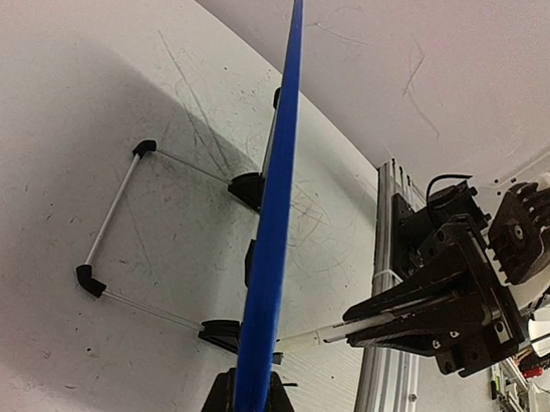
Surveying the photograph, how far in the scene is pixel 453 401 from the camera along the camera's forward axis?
1.491ft

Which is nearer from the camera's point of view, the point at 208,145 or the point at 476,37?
the point at 208,145

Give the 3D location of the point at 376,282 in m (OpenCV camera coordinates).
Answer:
(0.145, 0.107, 0.464)

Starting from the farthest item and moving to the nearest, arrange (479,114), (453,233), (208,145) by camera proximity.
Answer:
(479,114) → (208,145) → (453,233)

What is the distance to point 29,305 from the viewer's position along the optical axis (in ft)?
0.574

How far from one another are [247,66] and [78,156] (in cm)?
35.5

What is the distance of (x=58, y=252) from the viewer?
207 mm

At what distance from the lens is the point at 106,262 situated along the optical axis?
22.9 cm

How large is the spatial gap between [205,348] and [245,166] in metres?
0.214

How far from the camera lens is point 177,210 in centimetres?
29.9

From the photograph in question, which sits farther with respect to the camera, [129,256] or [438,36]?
[438,36]

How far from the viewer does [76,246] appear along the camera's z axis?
0.218 m

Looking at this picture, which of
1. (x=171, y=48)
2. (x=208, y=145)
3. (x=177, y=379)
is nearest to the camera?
(x=177, y=379)

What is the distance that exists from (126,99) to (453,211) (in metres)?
0.450

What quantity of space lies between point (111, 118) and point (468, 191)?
18.43 inches

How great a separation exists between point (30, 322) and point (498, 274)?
29.2cm

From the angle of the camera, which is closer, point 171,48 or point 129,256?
point 129,256

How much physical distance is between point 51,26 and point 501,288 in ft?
1.590

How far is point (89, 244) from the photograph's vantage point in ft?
0.742

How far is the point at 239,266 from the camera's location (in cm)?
31.5

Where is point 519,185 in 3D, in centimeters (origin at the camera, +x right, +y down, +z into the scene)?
(11.4, -1.0, 13.1)

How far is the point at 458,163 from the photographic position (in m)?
0.672

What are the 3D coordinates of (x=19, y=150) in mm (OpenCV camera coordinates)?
(-201, -45, 216)
